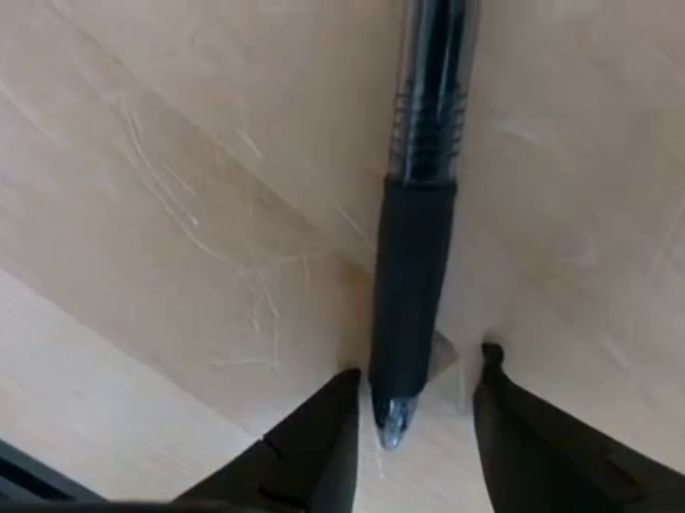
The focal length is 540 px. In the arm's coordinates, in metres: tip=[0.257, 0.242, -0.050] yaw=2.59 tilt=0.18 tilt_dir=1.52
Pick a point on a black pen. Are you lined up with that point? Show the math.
Black pen: pixel (392, 361)
Where the gripper would land: (416, 391)
Offset right in the image ≈ -0.006 m
Offset up in the image ≈ 0.012 m
Image right, in the arm's axes = (cos(yaw), sin(yaw)) = (cos(2.59), sin(2.59)) = (-0.852, 0.524)
Image up, in the arm's axes = (-sin(yaw), cos(yaw)) = (-0.524, -0.852)
Move = offset right · image right + offset up · image up = -0.006 · (-0.852, 0.524) + 0.012 · (-0.524, -0.852) = (-0.001, -0.013) m
Goal = tip + move = (0.257, 0.242) + (-0.001, -0.013) = (0.256, 0.229) m
Distance to move = √((-0.001)² + (-0.013)²) = 0.013 m
Lined up (within 0.02 m)? 0.013 < 0.02, so yes
